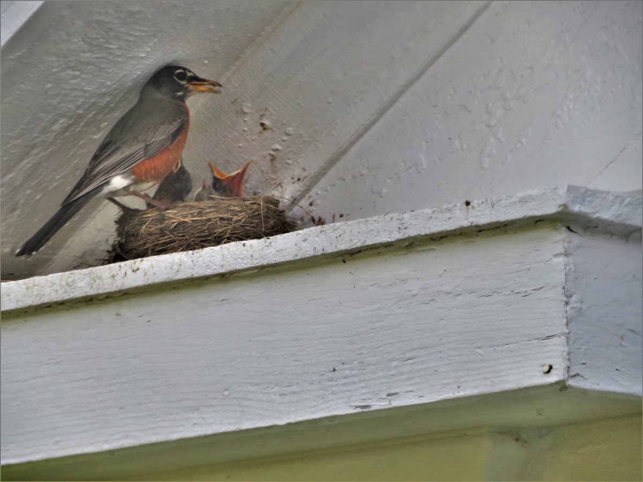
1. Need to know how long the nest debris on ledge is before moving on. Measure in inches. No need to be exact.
6 inches
